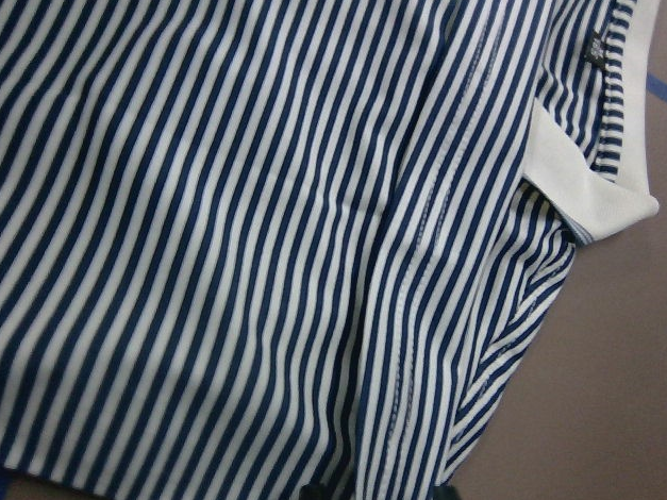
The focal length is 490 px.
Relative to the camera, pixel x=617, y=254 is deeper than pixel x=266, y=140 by 0.058 m.
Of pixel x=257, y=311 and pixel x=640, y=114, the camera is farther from pixel x=640, y=114.
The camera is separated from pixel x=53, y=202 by 0.152 m.
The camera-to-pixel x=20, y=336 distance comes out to 0.144 m.
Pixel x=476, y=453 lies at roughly 0.195 m from the camera.
